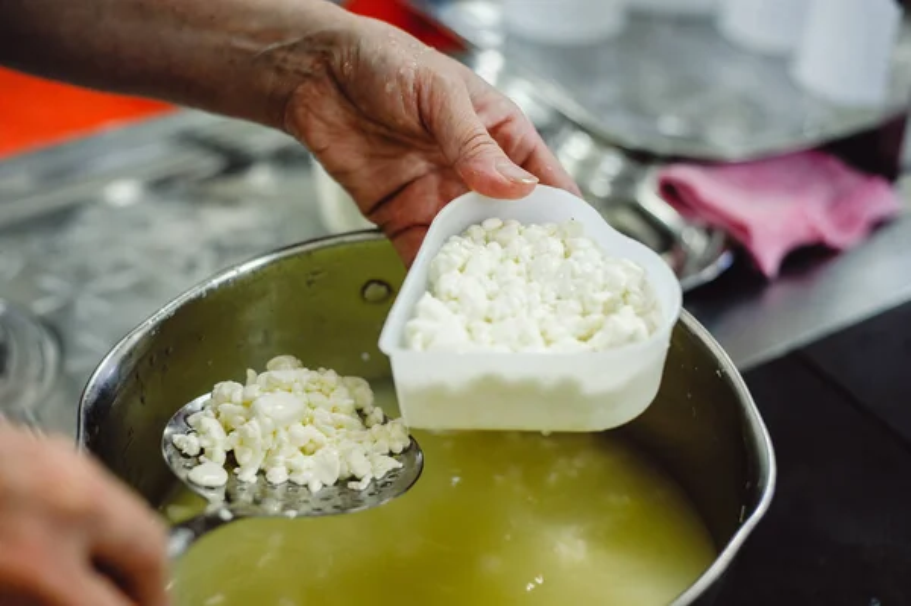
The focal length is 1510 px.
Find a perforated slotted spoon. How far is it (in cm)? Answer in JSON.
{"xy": [274, 495], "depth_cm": 57.3}
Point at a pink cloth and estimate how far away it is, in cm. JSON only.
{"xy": [782, 204], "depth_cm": 87.3}
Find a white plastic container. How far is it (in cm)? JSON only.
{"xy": [520, 371], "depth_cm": 55.2}
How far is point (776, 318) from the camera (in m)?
0.816
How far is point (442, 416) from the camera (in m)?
0.571
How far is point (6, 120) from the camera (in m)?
1.159
